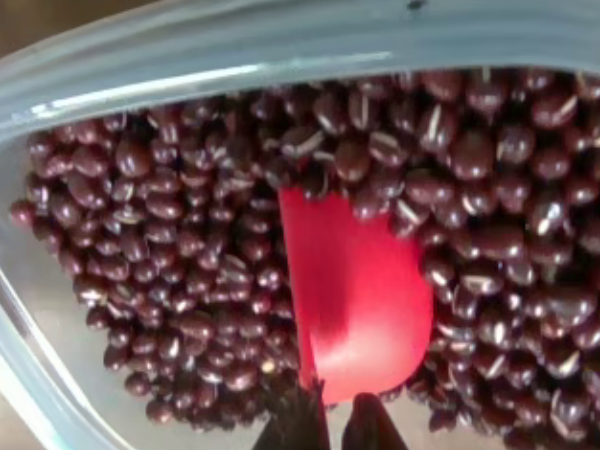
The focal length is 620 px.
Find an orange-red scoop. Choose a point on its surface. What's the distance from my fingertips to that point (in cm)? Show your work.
Where the fingertips would meet: at (341, 422), depth ≈ 9.5 cm
Orange-red scoop: at (363, 299), depth ≈ 10.8 cm
Ahead = object depth - fingertip depth = 10.8 - 9.5 = 1.3 cm
Right of the fingertips ≈ 0.4 cm
Down from the fingertips ≈ -1.7 cm
Total distance = √(ahead² + right² + down²) = √(1.3² + 0.4² + (-1.7)²) = 2.2 cm
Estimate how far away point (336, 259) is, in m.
0.107
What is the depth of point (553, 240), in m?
0.099
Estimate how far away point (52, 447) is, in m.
0.147
